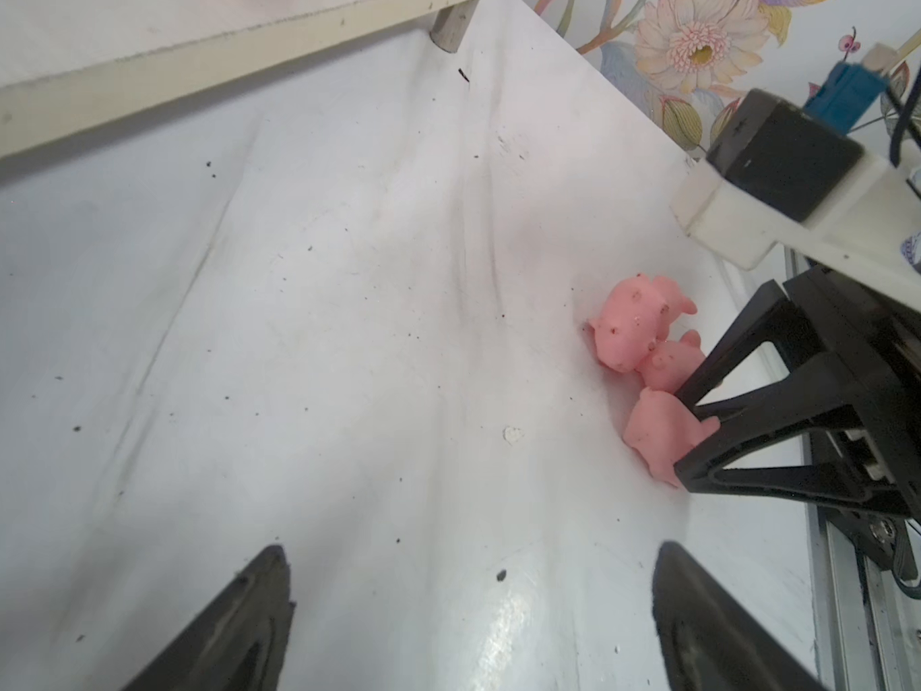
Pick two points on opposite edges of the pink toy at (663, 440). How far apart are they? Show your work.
Physical span ≈ 3.4 cm
Edge pixels: (649, 469), (683, 403)
Span in pixels = √((683 - 649)² + (469 - 403)²) = 74 px
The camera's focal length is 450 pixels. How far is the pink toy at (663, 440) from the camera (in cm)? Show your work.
Depth = focal length × physical span / span in pixels = 450 × 3.4 / 74 = 20.7 cm
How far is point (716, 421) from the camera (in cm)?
22.4
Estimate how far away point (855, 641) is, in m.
0.231
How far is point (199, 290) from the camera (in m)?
0.160
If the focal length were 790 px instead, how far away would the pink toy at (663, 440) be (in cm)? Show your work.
Depth = focal length × physical span / span in pixels = 790 × 3.4 / 74 = 36.3 cm
